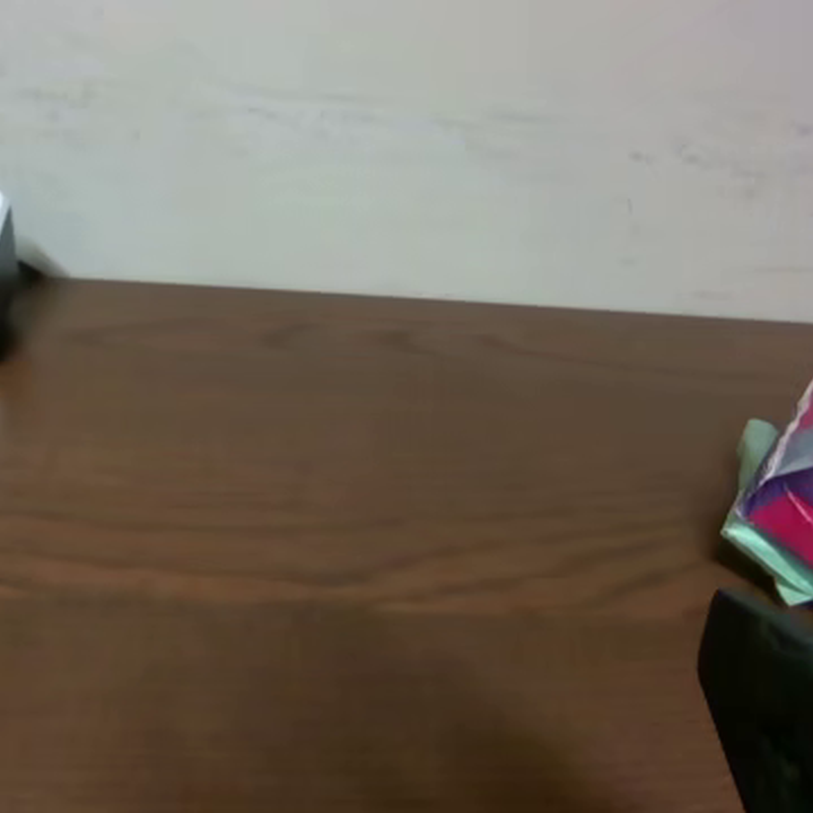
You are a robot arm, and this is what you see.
The green packet sits 32.4 cm from the gripper's fingertips.
